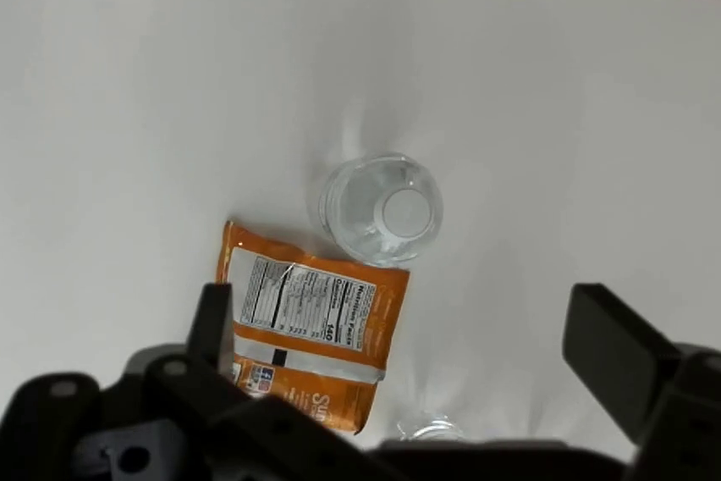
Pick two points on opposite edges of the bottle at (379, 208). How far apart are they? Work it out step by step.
True size ≈ 6.4 cm
Edge pixels: (341, 250), (421, 165)
Size in pixels = √((421 − 341)² + (250 − 165)²) = 117 px
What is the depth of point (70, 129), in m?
0.47
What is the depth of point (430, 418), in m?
0.51
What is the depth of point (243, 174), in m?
0.48
